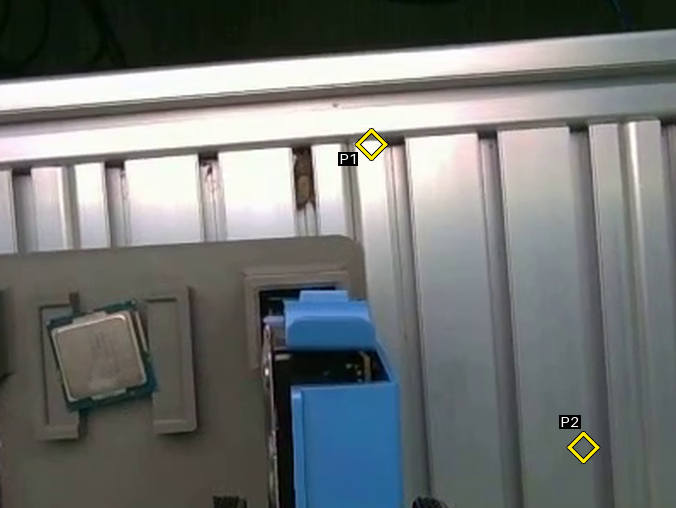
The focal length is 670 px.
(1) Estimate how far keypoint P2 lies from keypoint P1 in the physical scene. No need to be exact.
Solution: 16 cm
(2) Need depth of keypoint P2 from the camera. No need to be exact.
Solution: 30 cm
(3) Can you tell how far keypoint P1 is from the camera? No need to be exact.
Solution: 29 cm
